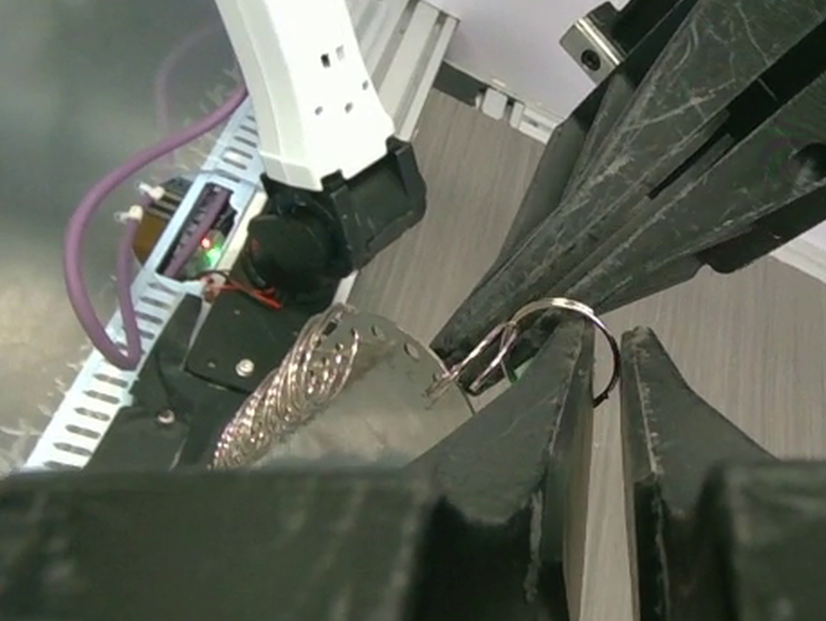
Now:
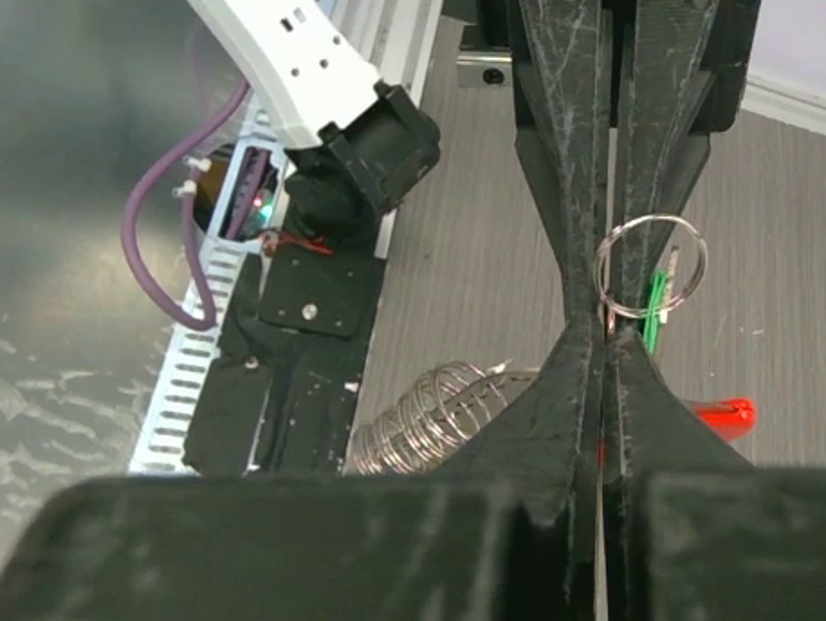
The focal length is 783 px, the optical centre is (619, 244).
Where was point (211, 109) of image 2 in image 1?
[176, 133]
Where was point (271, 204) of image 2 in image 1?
[221, 247]
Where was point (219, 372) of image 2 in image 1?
[125, 423]
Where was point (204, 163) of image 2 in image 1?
[157, 191]
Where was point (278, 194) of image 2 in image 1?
[232, 236]
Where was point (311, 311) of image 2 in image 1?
[246, 367]
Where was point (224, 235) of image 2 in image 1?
[162, 271]
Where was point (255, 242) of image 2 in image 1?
[196, 284]
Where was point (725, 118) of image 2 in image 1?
moved
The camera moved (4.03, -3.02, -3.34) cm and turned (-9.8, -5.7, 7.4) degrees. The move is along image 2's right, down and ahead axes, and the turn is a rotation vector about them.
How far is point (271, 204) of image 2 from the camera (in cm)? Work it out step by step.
Match in image 1: (221, 247)
Lens distortion: small
With the camera's turn undone = (221, 247) rotated by (9.8, 5.7, -7.4) degrees = (307, 160)
Disparity in y = 160 − 204 = -44 px
Pixels from centre = 160 − 244 = -84 px
Depth = (focal length × move down − pixels from centre × move ahead) / disparity = (783 × (-3.02) − (-84) × (-3.34)) / (-44) = (-2364.66 − 280.56) / (-44) = -2645.22 / (-44) = 60.1 cm
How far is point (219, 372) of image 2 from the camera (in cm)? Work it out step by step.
Match in image 1: (125, 423)
Lens distortion: small
With the camera's turn undone = (125, 423) rotated by (9.8, 5.7, -7.4) degrees = (256, 333)
Disparity in y = 333 − 372 = -39 px
Pixels from centre = 333 − 244 = 89 px
Depth = (focal length × move down − pixels from centre × move ahead) / disparity = (783 × (-3.02) − 89 × (-3.34)) / (-39) = (-2364.66 − (-297.26)) / (-39) = -2067.4 / (-39) = 53.0 cm
